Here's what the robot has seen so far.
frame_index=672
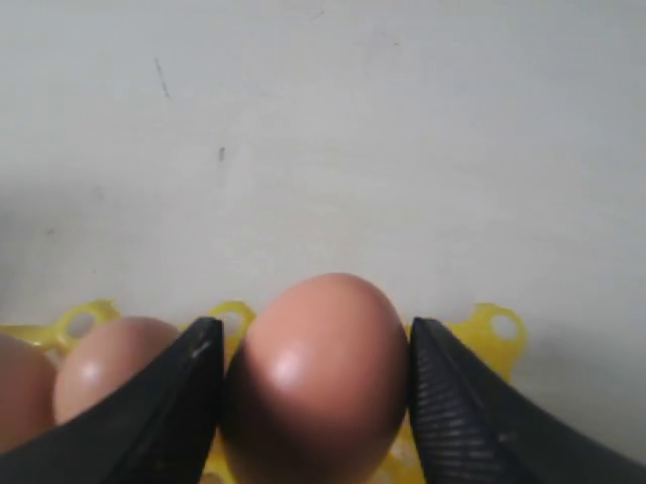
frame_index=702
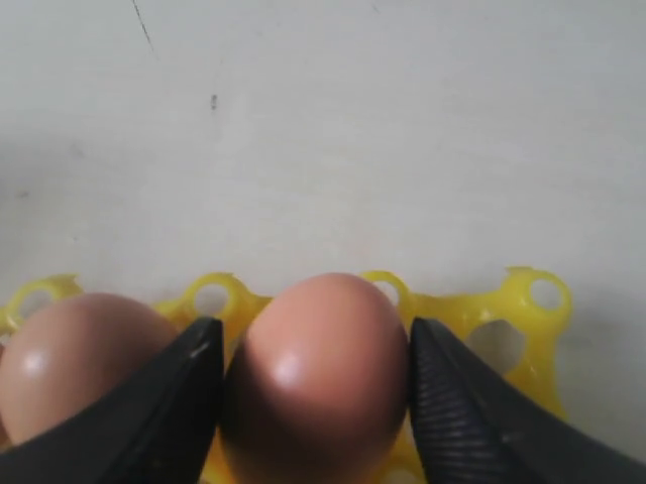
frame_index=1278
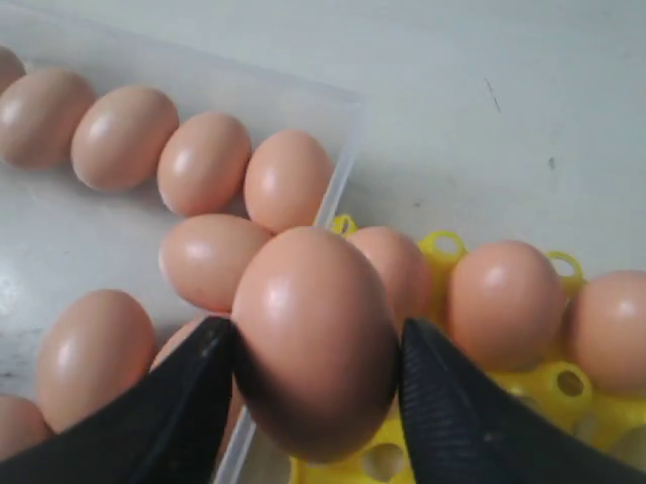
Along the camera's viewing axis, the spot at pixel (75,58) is 32.4cm out.
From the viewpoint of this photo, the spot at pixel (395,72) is 32.1cm away.
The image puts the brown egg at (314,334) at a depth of 10.6cm.
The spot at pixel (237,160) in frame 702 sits 20.5cm from the camera.
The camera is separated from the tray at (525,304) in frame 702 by 16.8cm.
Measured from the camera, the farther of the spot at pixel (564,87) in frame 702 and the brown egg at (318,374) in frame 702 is the spot at pixel (564,87) in frame 702.
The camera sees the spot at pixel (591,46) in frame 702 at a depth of 23.1cm.
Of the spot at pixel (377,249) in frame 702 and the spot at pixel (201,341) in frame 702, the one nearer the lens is the spot at pixel (201,341) in frame 702.
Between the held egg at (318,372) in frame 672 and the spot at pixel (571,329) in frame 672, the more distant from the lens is the spot at pixel (571,329) in frame 672.
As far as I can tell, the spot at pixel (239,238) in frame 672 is 22.7cm from the camera.
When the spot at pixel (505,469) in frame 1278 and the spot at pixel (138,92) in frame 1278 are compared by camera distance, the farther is the spot at pixel (138,92) in frame 1278.
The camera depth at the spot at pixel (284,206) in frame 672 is 23.5cm.
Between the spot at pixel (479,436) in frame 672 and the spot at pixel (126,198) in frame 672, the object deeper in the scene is the spot at pixel (126,198) in frame 672.
